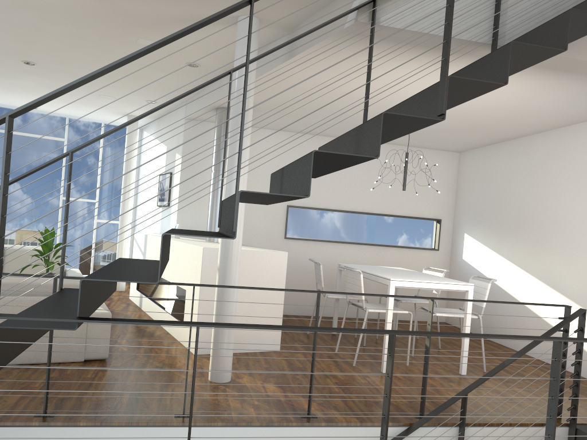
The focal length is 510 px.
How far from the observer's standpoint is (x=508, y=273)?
538 centimetres

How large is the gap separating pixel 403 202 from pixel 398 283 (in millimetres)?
2731

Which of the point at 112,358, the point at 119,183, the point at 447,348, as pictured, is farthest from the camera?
the point at 119,183

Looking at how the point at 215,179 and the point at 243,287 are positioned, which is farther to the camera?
the point at 215,179

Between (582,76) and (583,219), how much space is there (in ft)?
5.06

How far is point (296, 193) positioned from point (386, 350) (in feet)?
7.36

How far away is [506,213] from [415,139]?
132cm

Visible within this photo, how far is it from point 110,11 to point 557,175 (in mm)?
4062

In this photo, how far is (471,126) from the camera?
5019 millimetres

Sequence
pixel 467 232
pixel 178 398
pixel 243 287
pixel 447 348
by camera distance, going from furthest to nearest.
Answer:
pixel 467 232, pixel 447 348, pixel 178 398, pixel 243 287

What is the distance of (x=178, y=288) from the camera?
177 inches

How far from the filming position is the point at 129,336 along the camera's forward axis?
439cm

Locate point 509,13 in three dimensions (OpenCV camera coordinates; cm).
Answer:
(125, -127, 294)

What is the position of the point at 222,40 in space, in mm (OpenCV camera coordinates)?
(-529, -1439, 3800)

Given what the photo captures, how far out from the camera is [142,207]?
757 centimetres

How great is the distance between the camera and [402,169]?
21.0 feet

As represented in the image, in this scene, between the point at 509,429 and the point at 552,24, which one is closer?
the point at 552,24

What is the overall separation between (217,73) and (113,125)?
381 cm

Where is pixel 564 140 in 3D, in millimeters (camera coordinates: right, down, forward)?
(2516, -859, 4711)

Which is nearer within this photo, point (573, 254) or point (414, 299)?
point (573, 254)

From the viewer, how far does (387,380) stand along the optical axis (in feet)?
6.01

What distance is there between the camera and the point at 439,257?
21.4 feet

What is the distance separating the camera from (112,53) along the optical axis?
170 inches
